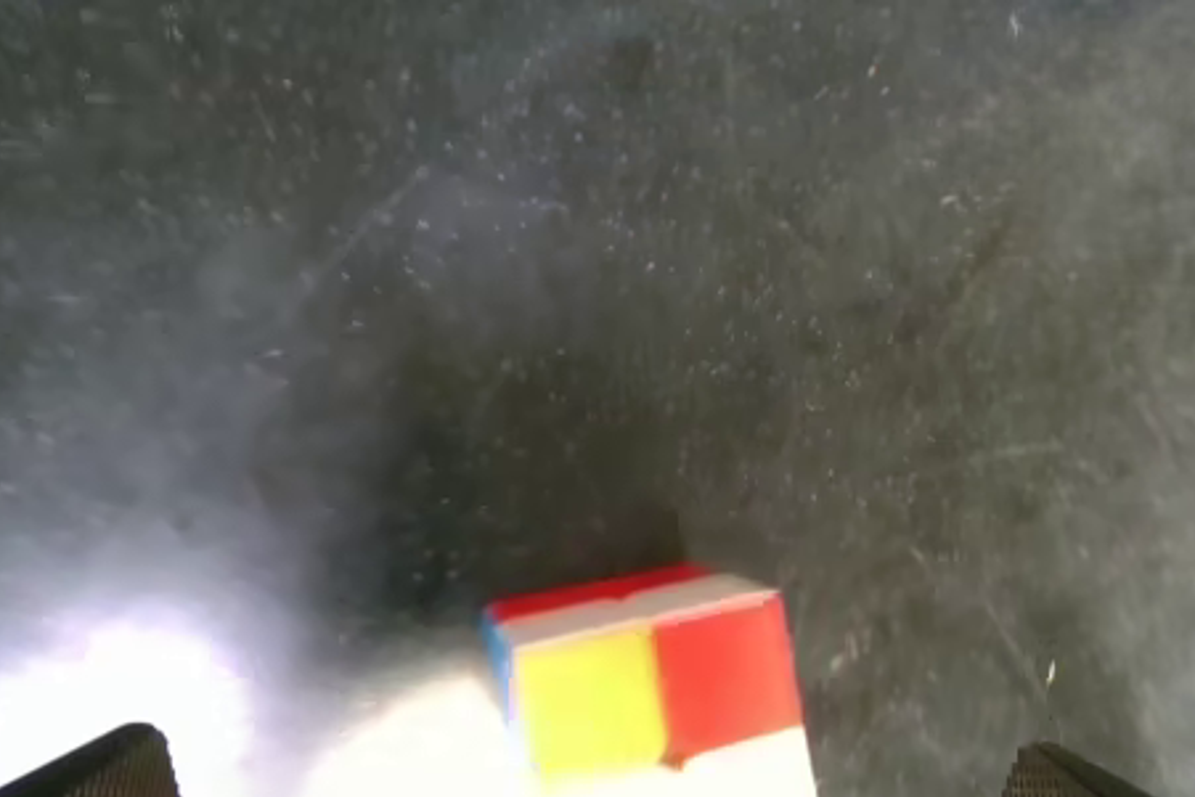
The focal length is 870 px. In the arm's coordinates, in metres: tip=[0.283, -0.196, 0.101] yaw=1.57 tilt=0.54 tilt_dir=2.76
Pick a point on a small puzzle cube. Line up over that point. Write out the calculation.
Small puzzle cube: at (650, 750)
Going straight down, the gripper lands at: (528, 661)
Error right in the image ≈ 0.022 m
Error up in the image ≈ -0.016 m
Image right, in the arm's axes = (cos(yaw), sin(yaw)) = (cos(1.57), sin(1.57)) = (0.001, 1.000)
Image up, in the arm's axes = (-sin(yaw), cos(yaw)) = (-1.000, 0.001)
Move = error right * image right + error up * image up = 0.022 * (0.001, 1.000) + (-0.016) * (-1.000, 0.001) = (0.016, 0.022) m
New position = tip + move = (0.283, -0.196) + (0.016, 0.022) = (0.299, -0.174) m
Length of the move = sqrt(0.016^2 + 0.022^2) = 0.027 m
Lined up before moving (within 0.02 m)? 0.027 >= 0.02, so no
